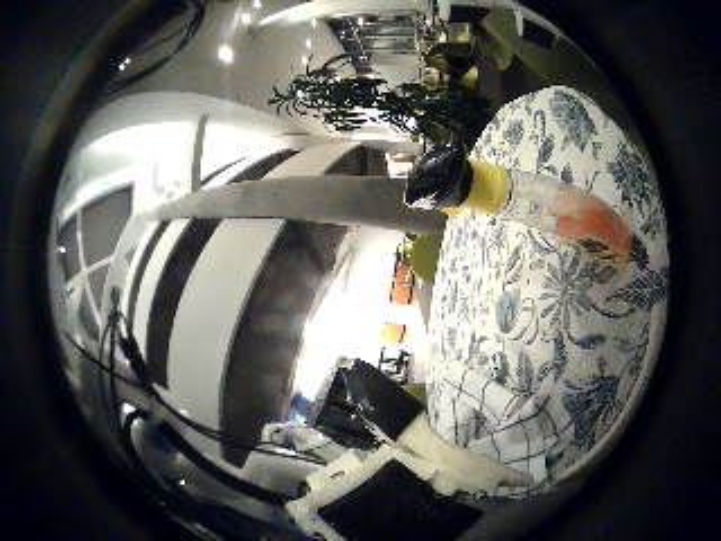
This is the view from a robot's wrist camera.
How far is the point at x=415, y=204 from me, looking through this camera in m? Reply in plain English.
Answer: The point at x=415, y=204 has a depth from the camera of 0.12 m.
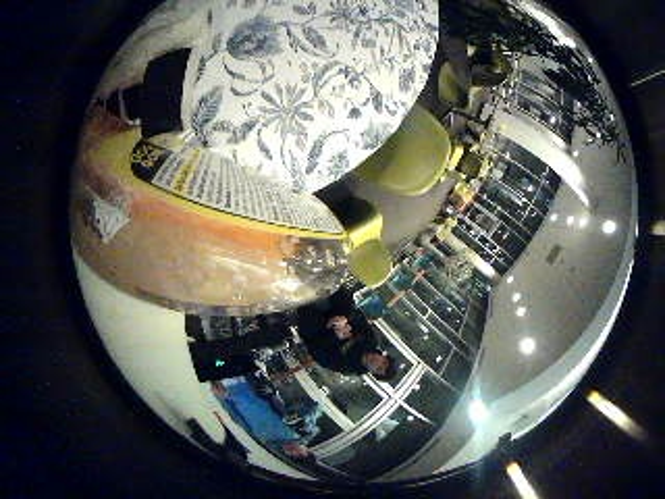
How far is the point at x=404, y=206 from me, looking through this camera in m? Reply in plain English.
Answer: The point at x=404, y=206 has a depth from the camera of 2.80 m.
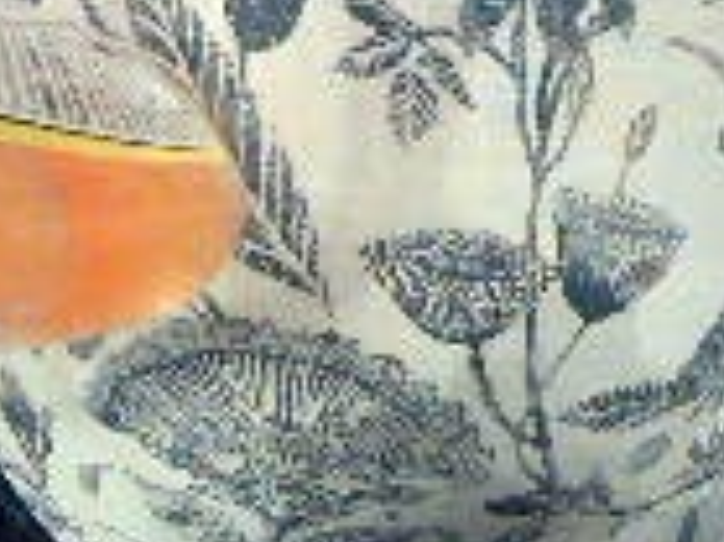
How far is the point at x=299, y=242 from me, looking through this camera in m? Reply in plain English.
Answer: The point at x=299, y=242 has a depth from the camera of 0.10 m.
